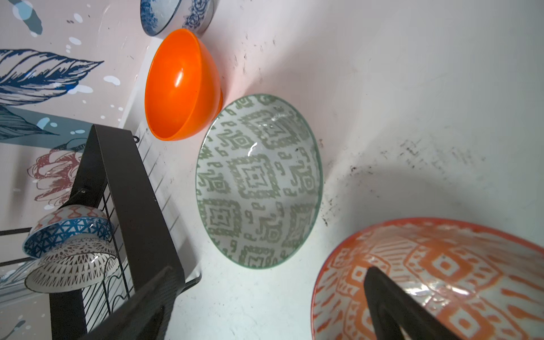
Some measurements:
If this photo were flipped vertically, which side would the blue-flowered bowl at (x=187, y=14) be on, left or right? Answer: left
If air were blown at the blue-flowered bowl at (x=187, y=14) from the outside inward toward the photo's middle, which way would the blue-flowered bowl at (x=187, y=14) be pushed, left or right? Answer: right
